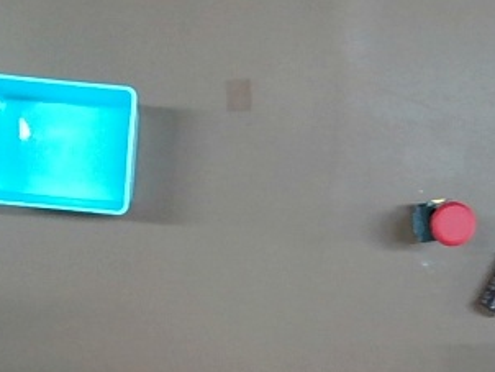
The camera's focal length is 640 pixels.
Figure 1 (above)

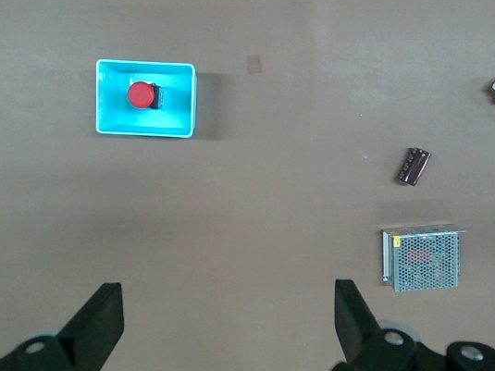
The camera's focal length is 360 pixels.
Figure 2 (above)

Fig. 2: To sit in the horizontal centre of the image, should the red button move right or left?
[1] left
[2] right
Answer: 2
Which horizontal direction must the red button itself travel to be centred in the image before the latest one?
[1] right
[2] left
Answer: 2
